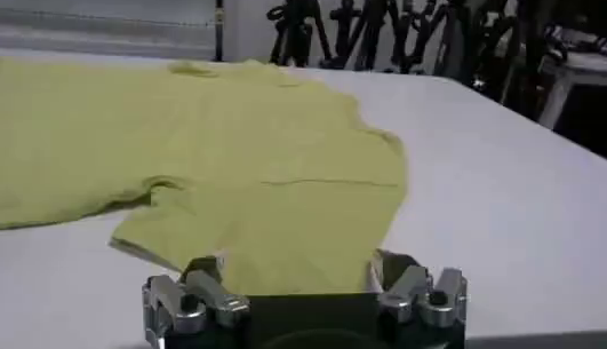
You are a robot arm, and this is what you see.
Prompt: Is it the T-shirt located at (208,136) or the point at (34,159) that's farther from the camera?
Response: The T-shirt located at (208,136).

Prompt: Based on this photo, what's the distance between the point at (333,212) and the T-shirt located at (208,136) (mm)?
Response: 170mm.

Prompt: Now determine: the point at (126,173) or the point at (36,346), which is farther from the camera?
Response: The point at (126,173).

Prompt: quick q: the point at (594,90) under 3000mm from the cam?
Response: Yes.

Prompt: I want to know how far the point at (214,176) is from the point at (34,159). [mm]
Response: 152mm.

